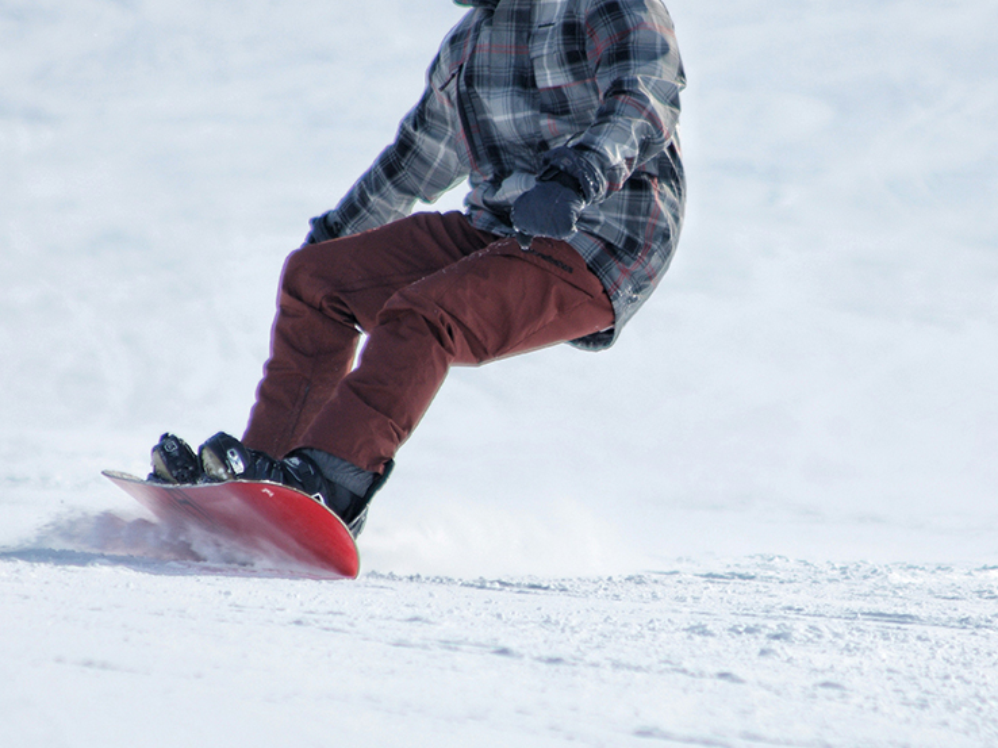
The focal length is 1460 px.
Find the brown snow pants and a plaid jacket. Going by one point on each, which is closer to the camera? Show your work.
Brown snow pants: pixel (407, 329), depth: about 277.0 cm
Plaid jacket: pixel (548, 102), depth: about 305.7 cm
Depths: 277.0 < 305.7
Closer: brown snow pants
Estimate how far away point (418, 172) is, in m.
3.501
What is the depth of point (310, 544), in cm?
261.7
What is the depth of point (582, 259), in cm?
292.1
